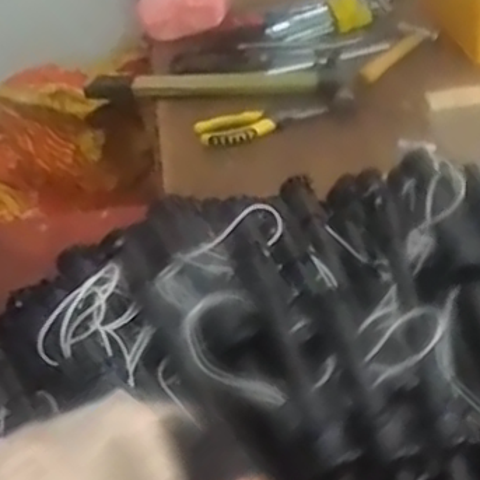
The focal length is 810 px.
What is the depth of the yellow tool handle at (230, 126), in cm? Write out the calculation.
Opposite edges: (197, 138), (277, 122)
Physical span ≈ 9.1 cm
Apparent span = √((277 - 197)² + (138 - 122)²) = 82 px
Distance from the camera = focal length × physical span / apparent span = 810 × 9.1 / 82 = 89.9 cm
